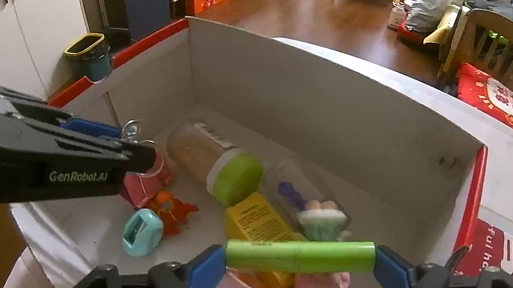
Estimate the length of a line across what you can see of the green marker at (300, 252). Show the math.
True size ≈ 1.5 cm
Opposite edges: (300, 241), (300, 272)
Size in the image = 272 - 241 = 31 px
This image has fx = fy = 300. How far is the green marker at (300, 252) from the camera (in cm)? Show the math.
Distance from the camera = focal length × true size / size in the image = 300 × 1.5 / 31 = 14.5 cm
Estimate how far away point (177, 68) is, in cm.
25.7
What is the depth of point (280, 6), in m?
2.193
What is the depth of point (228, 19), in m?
1.964
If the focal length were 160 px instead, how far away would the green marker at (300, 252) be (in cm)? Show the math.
Distance from the camera = focal length × true size / size in the image = 160 × 1.5 / 31 = 7.7 cm
